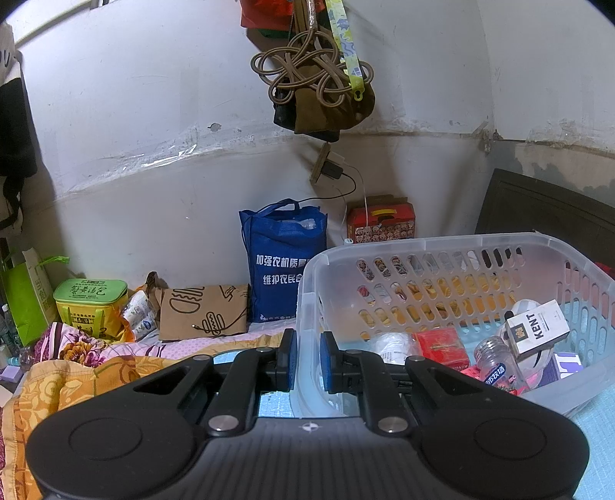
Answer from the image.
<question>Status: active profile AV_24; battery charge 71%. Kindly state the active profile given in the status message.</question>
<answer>The active profile is AV_24.</answer>
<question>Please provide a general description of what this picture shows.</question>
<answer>The picture shows a black two-fingered gripper before a translucent basket of assorted small items, with patterned fabrics, bags and boxes arranged near a worn white wall.</answer>
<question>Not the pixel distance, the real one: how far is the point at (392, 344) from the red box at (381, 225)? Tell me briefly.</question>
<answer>31.9 in or so.</answer>
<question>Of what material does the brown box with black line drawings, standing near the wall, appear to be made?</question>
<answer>It appears to be cardboard.</answer>
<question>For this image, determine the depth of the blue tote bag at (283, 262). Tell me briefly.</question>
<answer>Its depth is about 33.3 in.</answer>
